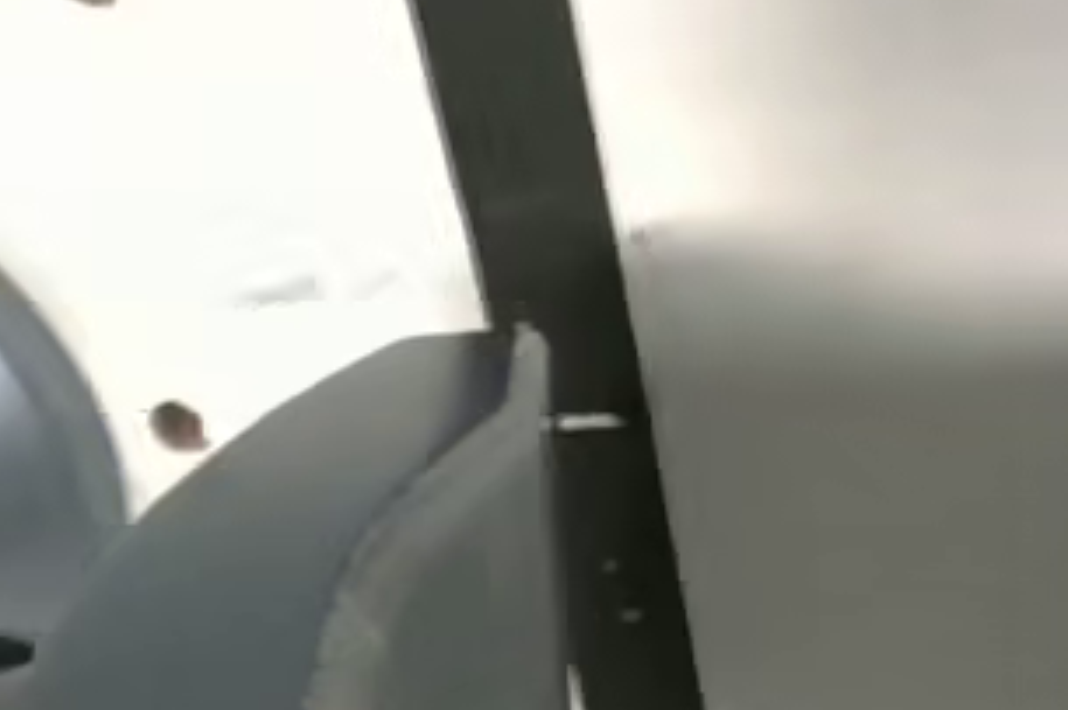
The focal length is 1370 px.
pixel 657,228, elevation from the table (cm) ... 0
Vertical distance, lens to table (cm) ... 17
